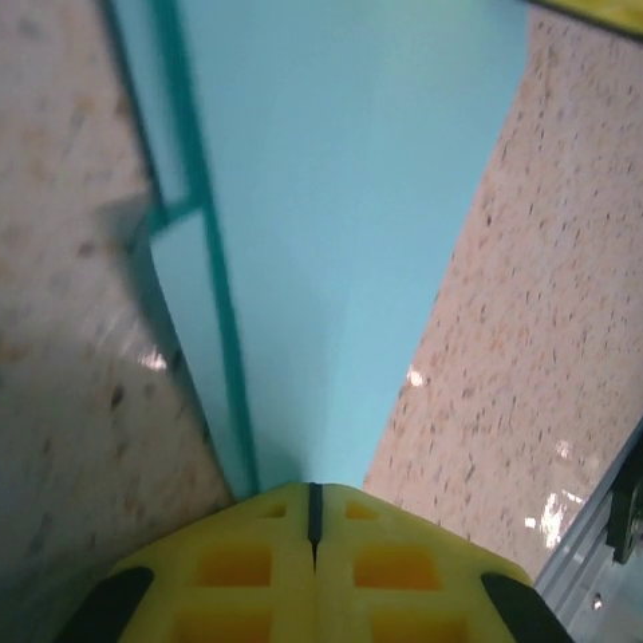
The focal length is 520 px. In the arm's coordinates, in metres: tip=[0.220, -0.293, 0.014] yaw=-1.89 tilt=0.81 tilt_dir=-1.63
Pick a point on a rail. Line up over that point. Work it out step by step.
Rail: at (588, 532)
Spot straight below the gripper: (294, 498)
Gap right in the picture ≈ 0.207 m
Gap up in the picture ≈ -0.124 m
Picture right, in the arm's axes = (cos(yaw), sin(yaw)) = (cos(-1.89), sin(-1.89)) = (-0.314, -0.949)
Picture up, in the arm's axes = (-sin(yaw), cos(yaw)) = (0.949, -0.314)
Move = gap right × picture right + gap up × picture up = 0.207 × (-0.314, -0.949) + (-0.124) × (0.949, -0.314) = (-0.183, -0.158) m
Target = tip + move = (0.220, -0.293) + (-0.183, -0.158) = (0.037, -0.451) m
Length of the move = √((-0.183)² + (-0.158)²) = 0.242 m
Already lined up (within 0.02 m)? 0.242 ≥ 0.02, so no
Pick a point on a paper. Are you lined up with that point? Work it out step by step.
Paper: at (336, 201)
Spot straight below the gripper: (294, 498)
Gap right in the picture ≈ 0.010 m
Gap up in the picture ≈ 0.053 m
Picture right, in the arm's axes = (cos(yaw), sin(yaw)) = (cos(-1.89), sin(-1.89)) = (-0.314, -0.949)
Picture up, in the arm's axes = (-sin(yaw), cos(yaw)) = (0.949, -0.314)
Move = gap right × picture right + gap up × picture up = 0.010 × (-0.314, -0.949) + 0.053 × (0.949, -0.314) = (0.047, -0.026) m
Target = tip + move = (0.220, -0.293) + (0.047, -0.026) = (0.267, -0.319) m
Length of the move = √(0.047² + (-0.026)²) = 0.054 m
Lined up (within 0.02 m)? 0.054 ≥ 0.02, so no
